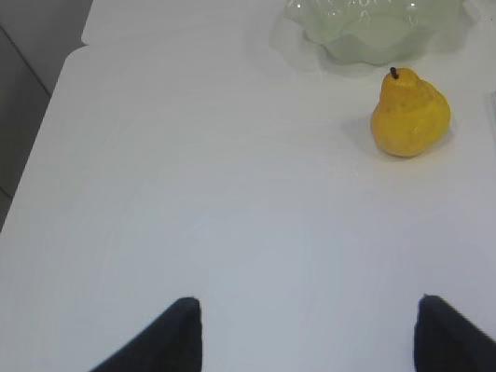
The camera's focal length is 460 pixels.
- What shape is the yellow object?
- It is pear-shaped, with a rounded bottom and a narrower top.
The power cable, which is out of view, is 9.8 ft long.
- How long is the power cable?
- 9.8 ft
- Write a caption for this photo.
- A yellow pear sits near a pale green dish on a white table, seen from above a gripper.
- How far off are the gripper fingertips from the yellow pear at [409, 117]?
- around 33.0 centimetres
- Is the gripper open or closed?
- Open
